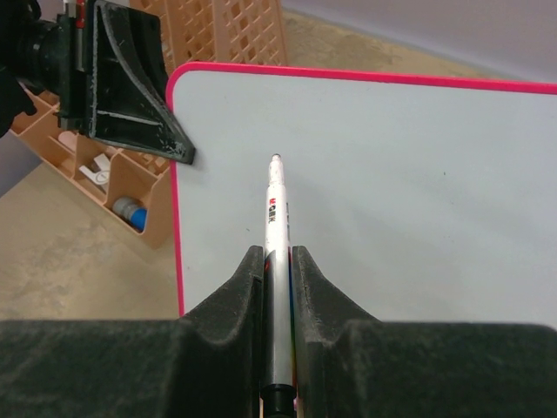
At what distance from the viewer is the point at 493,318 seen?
0.862ft

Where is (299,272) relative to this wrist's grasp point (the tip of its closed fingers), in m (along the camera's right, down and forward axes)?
(0.006, 0.001, -0.037)

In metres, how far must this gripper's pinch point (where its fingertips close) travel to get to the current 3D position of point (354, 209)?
0.13

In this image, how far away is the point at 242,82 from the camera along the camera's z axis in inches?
10.46

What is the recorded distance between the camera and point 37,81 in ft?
0.98

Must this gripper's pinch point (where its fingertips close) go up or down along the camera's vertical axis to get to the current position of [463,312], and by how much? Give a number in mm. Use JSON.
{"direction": "down", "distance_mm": 57}

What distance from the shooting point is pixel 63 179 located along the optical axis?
595 mm

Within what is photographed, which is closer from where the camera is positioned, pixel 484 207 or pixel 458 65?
pixel 484 207

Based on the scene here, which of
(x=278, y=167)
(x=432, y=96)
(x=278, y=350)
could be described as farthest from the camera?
(x=432, y=96)

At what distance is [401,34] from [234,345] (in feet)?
2.30

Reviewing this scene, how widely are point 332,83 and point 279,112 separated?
0.04 metres

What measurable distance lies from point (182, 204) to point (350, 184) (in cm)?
14.0

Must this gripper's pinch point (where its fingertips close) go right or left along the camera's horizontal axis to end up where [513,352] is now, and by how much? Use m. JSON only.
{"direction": "right", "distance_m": 0.020}

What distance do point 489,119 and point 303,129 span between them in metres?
0.12

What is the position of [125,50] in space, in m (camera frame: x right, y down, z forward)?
(-0.110, -0.114, 0.274)

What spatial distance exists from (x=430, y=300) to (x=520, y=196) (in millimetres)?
94

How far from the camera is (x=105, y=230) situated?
0.53 m

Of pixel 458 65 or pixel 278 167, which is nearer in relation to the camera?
pixel 278 167

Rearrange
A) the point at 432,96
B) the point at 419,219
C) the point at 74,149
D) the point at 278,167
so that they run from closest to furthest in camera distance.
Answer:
1. the point at 278,167
2. the point at 432,96
3. the point at 419,219
4. the point at 74,149

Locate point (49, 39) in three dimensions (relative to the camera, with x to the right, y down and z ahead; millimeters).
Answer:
(-170, -125, 281)

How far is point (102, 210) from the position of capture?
0.55m

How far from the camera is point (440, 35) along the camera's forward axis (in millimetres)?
608

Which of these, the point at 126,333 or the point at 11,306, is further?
the point at 11,306

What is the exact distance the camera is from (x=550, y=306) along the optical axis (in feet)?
0.81

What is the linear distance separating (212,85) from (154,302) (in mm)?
296

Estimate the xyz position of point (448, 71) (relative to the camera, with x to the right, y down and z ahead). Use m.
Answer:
(0.267, -0.215, 0.589)

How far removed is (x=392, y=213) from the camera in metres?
0.26
